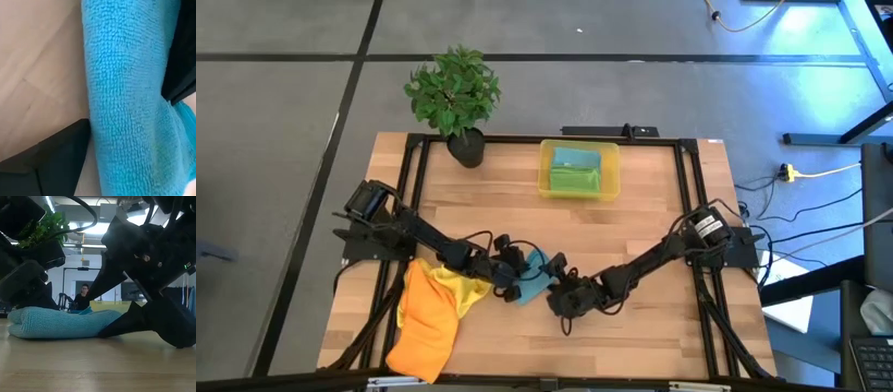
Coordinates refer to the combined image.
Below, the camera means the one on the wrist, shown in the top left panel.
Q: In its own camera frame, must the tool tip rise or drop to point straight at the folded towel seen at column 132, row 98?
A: For the jaws to point directly at the folded towel seen at column 132, row 98, the camera frame direction is up.
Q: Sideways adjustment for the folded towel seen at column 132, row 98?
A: The horizontal offset in the image from the tool tip to the folded towel seen at column 132, row 98 is 0.7 cm left.
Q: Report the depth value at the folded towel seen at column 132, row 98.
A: The folded towel seen at column 132, row 98 has a depth from the camera of 10.0 cm.
